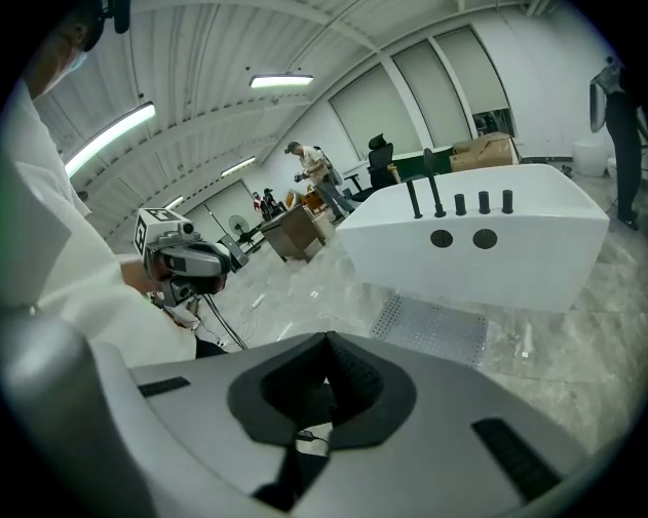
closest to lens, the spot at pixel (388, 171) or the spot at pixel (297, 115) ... the spot at pixel (388, 171)
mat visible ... yes
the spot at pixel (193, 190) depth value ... 394 centimeters
